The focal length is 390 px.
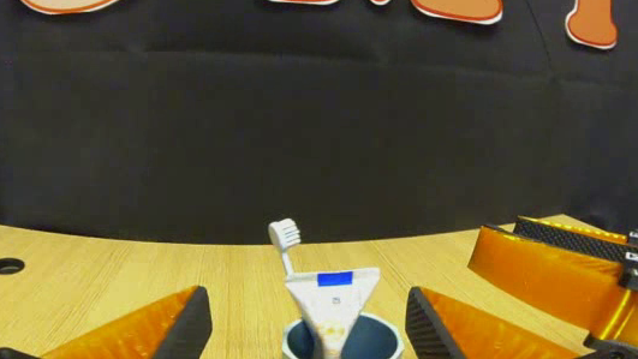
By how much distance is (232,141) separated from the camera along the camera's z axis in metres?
0.528

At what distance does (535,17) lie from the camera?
0.533 metres

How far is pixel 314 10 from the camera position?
0.477m

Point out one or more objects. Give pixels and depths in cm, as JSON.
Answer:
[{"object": "white toothpaste tube", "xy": [333, 301], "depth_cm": 20.4}, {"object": "white toothbrush", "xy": [285, 237], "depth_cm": 25.7}, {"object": "wooden desktop", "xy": [97, 275], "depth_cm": 44.2}]

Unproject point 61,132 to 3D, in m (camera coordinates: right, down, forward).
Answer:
(-0.383, -0.066, 0.478)

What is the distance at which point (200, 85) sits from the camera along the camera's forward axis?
1.608 ft

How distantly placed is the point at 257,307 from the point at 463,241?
370 millimetres

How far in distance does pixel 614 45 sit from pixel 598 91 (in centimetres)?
12.0

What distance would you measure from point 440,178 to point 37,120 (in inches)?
25.45

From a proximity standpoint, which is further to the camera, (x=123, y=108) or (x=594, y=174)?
(x=594, y=174)

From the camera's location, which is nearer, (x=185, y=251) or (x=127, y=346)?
(x=127, y=346)

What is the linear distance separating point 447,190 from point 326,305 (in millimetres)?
470

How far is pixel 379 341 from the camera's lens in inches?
10.54

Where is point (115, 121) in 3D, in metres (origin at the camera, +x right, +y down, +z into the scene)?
(-0.290, -0.086, 0.488)

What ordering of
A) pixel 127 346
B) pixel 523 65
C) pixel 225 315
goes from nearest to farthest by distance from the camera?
1. pixel 127 346
2. pixel 225 315
3. pixel 523 65

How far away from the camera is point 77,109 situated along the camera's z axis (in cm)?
47.0

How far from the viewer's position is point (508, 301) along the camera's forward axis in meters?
0.432

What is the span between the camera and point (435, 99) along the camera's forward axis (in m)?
0.554
